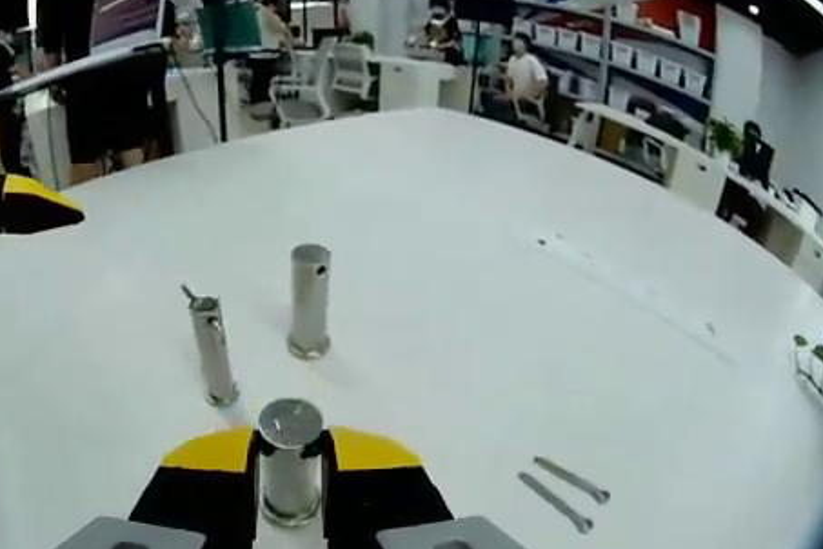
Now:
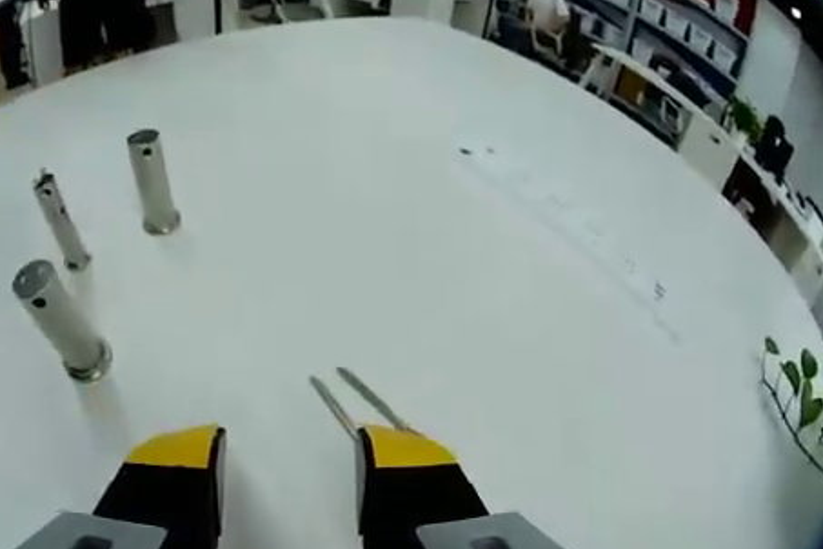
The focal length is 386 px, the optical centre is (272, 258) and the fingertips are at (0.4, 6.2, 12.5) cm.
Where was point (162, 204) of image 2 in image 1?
[316, 328]
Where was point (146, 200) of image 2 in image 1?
[298, 320]
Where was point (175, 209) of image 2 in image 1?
[326, 334]
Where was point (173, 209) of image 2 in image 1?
[324, 334]
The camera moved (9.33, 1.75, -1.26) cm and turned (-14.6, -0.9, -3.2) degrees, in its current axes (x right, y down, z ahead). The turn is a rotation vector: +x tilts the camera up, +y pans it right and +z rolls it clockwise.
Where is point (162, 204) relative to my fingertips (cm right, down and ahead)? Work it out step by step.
Same point in image 1: (316, 328)
Lens distortion: small
With the camera's turn undone = (316, 328) rotated by (14.6, 0.9, 3.2) degrees = (320, 231)
Parallax in x = 320 - 162 = 158 px
Pixels from centre = 320 - 272 = 48 px
Depth = (focal length * move right - pixels from centre * move ahead) / parallax = (386 * 9.33 - 48 * (-1.26)) / 158 = (3601.38 - (-60.48)) / 158 = 3661.86 / 158 = 23.2 cm
Right of the camera ≈ -6.8 cm
Down from the camera ≈ -3.4 cm
From the fingertips = (right, down, depth) - fingertips = (-6.8, -3.4, 23.2) - (0.4, 6.2, 12.5) = (-7.2, -9.6, 10.7) cm
Is that point where the fingertips would close? no
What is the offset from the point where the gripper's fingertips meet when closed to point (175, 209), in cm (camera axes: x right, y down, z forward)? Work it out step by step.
Same point in image 1: (326, 334)
Lens distortion: small
With the camera's turn undone = (326, 334) rotated by (14.6, 0.9, 3.2) degrees = (330, 238)
Parallax in x = 330 - 175 = 155 px
Pixels from centre = 330 - 272 = 58 px
Depth = (focal length * move right - pixels from centre * move ahead) / parallax = (386 * 9.33 - 58 * (-1.26)) / 155 = (3601.38 - (-73.08)) / 155 = 3674.46 / 155 = 23.7 cm
Right of the camera ≈ -6.1 cm
Down from the camera ≈ -3.1 cm
From the fingertips = (right, down, depth) - fingertips = (-6.1, -3.1, 23.7) - (0.4, 6.2, 12.5) = (-6.5, -9.3, 11.2) cm
Is that point where the fingertips would close? no
